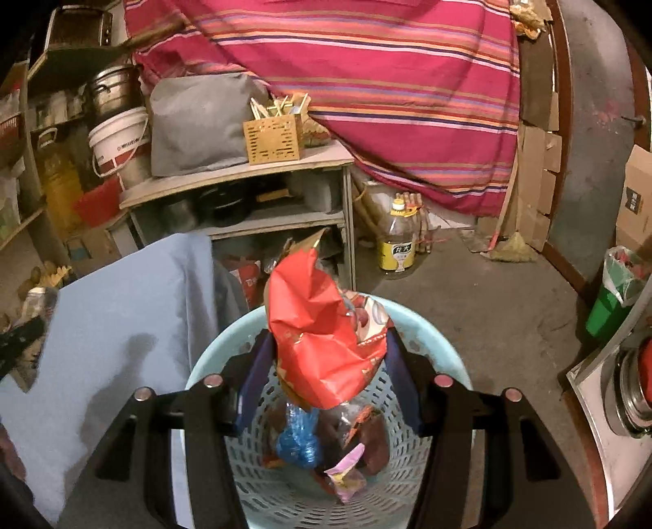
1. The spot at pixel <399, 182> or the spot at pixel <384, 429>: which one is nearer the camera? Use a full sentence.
Looking at the spot at pixel <399, 182> and the spot at pixel <384, 429>, what sits nearer the lens is the spot at pixel <384, 429>.
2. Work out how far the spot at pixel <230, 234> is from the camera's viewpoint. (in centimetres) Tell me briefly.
The depth of the spot at pixel <230, 234> is 77 cm.
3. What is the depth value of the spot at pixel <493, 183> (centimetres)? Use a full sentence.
The camera is separated from the spot at pixel <493, 183> by 106 cm.
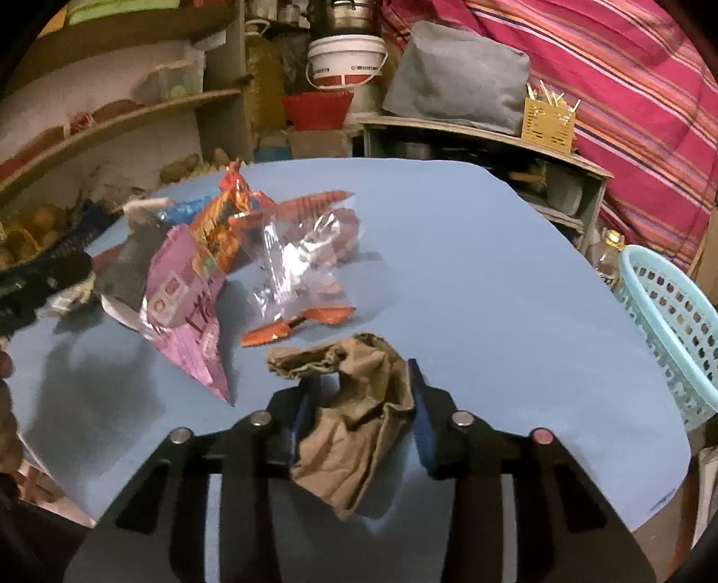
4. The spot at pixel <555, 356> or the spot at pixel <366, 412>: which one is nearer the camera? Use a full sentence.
Looking at the spot at pixel <555, 356> and the spot at pixel <366, 412>, what sits nearer the lens is the spot at pixel <366, 412>.
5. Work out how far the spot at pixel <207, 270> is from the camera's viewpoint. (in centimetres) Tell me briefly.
The depth of the spot at pixel <207, 270> is 14 cm.
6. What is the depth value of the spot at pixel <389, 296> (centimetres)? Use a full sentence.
The camera is separated from the spot at pixel <389, 296> by 18 cm.
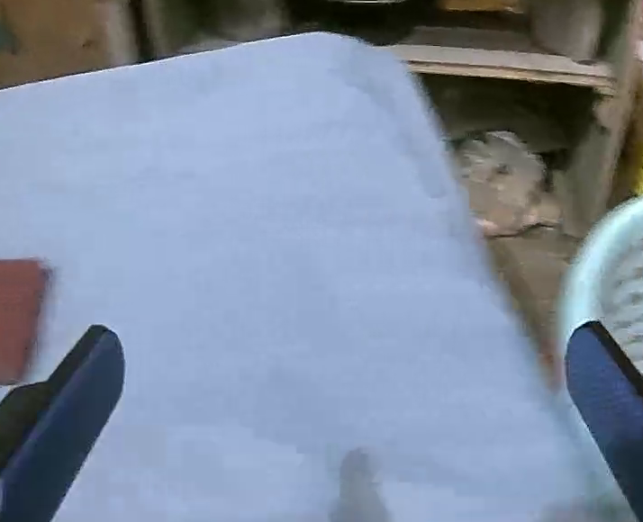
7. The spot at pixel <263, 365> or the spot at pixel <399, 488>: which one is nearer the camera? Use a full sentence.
Looking at the spot at pixel <263, 365> and the spot at pixel <399, 488>, what sits nearer the lens is the spot at pixel <399, 488>.
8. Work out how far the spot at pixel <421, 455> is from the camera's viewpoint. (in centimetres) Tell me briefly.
The depth of the spot at pixel <421, 455> is 21 cm.
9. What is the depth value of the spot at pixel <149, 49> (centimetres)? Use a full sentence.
The camera is separated from the spot at pixel <149, 49> by 80 cm.
